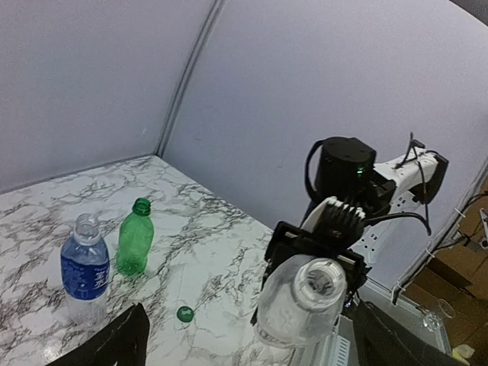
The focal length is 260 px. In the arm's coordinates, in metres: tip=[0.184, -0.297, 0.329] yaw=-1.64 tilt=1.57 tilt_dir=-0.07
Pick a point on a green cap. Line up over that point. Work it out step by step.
Green cap: pixel (185, 313)
Where the gripper would land: below the image
Gap right in the image: about 0.008 m
Gap up in the image: about 0.217 m
Image right, in the arm's axes = (cos(yaw), sin(yaw)) = (cos(-1.64), sin(-1.64)) = (-0.069, -0.998)
Image up, in the arm's axes = (-sin(yaw), cos(yaw)) = (0.998, -0.069)
Move = gap right * image right + gap up * image up = 0.008 * (-0.069, -0.998) + 0.217 * (0.998, -0.069) = (0.216, -0.023) m
Target = tip + move = (0.184, -0.297) + (0.216, -0.023) = (0.400, -0.320) m
Length of the move = sqrt(0.216^2 + (-0.023)^2) = 0.217 m
Already lined up (within 0.02 m)? 0.217 >= 0.02, so no
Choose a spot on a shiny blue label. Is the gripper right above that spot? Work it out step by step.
Shiny blue label: pixel (85, 281)
Where the gripper would land: below the image
Gap right in the image: about -0.130 m
Gap up in the image: about 0.113 m
Image right, in the arm's axes = (cos(yaw), sin(yaw)) = (cos(-1.64), sin(-1.64)) = (-0.069, -0.998)
Image up, in the arm's axes = (-sin(yaw), cos(yaw)) = (0.998, -0.069)
Move = gap right * image right + gap up * image up = -0.130 * (-0.069, -0.998) + 0.113 * (0.998, -0.069) = (0.122, 0.122) m
Target = tip + move = (0.184, -0.297) + (0.122, 0.122) = (0.306, -0.175) m
Length of the move = sqrt(0.122^2 + 0.122^2) = 0.173 m
Lined up (within 0.02 m)? 0.173 >= 0.02, so no
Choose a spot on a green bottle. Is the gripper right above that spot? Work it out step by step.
Green bottle: pixel (136, 235)
Where the gripper would land: below the image
Gap right in the image: about -0.115 m
Gap up in the image: about 0.263 m
Image right, in the arm's axes = (cos(yaw), sin(yaw)) = (cos(-1.64), sin(-1.64)) = (-0.069, -0.998)
Image up, in the arm's axes = (-sin(yaw), cos(yaw)) = (0.998, -0.069)
Move = gap right * image right + gap up * image up = -0.115 * (-0.069, -0.998) + 0.263 * (0.998, -0.069) = (0.270, 0.097) m
Target = tip + move = (0.184, -0.297) + (0.270, 0.097) = (0.454, -0.200) m
Length of the move = sqrt(0.270^2 + 0.097^2) = 0.287 m
Lined up (within 0.02 m)? 0.287 >= 0.02, so no
